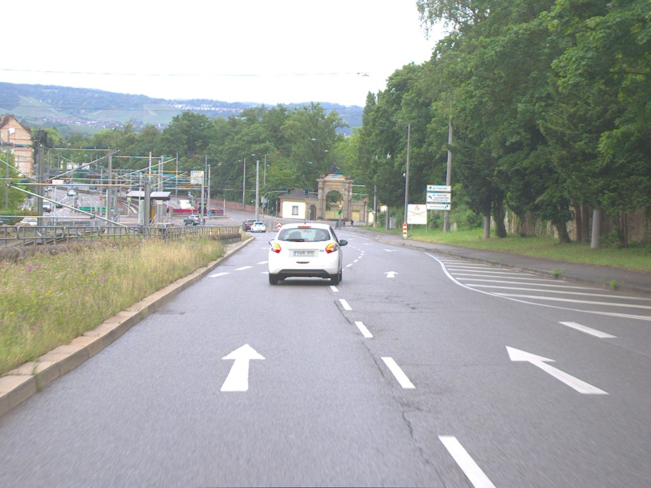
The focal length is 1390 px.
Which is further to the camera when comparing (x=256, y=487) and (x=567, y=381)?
(x=567, y=381)

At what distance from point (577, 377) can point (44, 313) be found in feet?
20.2

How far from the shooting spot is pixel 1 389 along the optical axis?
35.7 feet

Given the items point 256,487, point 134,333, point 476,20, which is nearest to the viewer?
point 256,487

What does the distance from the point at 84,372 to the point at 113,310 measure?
568 centimetres

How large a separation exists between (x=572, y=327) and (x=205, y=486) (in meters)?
13.1

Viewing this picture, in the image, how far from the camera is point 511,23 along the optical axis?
205 ft

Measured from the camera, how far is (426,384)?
1290 centimetres

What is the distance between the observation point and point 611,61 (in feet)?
125

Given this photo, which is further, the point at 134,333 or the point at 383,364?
the point at 134,333

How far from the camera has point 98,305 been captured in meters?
17.4

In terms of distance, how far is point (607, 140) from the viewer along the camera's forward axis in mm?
47970

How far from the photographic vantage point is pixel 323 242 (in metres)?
32.0

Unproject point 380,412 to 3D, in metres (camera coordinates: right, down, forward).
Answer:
(0.42, 1.31, 10.86)

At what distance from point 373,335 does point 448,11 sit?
5344 centimetres

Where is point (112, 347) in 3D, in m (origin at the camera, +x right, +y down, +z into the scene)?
(-2.51, 1.21, 16.43)

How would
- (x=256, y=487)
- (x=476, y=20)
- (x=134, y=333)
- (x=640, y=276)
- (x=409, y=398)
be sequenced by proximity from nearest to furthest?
1. (x=256, y=487)
2. (x=409, y=398)
3. (x=134, y=333)
4. (x=640, y=276)
5. (x=476, y=20)

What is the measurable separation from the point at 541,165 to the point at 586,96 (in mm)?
15536

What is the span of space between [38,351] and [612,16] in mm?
30090

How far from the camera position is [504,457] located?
8.98 m

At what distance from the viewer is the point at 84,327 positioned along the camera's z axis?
1636cm

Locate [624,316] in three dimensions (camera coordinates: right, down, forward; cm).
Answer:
(490, 118, 2292)
